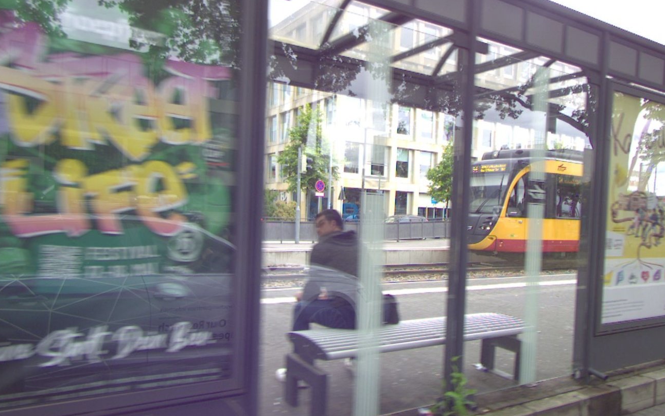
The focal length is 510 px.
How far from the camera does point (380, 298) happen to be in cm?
295

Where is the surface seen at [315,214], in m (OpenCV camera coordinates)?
(-0.13, 0.05, 3.58)

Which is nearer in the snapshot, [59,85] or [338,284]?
[59,85]

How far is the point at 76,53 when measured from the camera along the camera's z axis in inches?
76.1

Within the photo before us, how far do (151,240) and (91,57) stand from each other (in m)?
0.73

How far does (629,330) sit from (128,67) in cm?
416

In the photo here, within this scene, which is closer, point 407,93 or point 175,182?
point 175,182

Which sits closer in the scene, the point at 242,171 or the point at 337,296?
the point at 242,171

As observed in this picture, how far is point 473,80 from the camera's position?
10.3 feet

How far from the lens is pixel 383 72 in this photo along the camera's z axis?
279cm

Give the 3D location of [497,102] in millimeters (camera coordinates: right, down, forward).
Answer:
(1872, -1148, 5924)

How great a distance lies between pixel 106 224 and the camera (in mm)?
2003

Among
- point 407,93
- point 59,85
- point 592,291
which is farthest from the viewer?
point 407,93

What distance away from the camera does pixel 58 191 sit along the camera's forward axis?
1965 millimetres

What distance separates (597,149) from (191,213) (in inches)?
123

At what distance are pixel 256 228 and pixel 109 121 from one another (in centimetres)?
75

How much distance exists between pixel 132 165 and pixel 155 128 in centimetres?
18

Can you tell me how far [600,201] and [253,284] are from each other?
2.87m

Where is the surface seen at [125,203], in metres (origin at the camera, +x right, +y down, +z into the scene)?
(-0.85, -0.02, 2.05)

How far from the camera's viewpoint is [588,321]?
12.8 ft

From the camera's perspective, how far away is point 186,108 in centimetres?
220

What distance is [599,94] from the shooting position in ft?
12.7

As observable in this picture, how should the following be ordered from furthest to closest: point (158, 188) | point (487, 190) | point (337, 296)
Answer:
point (487, 190) → point (337, 296) → point (158, 188)
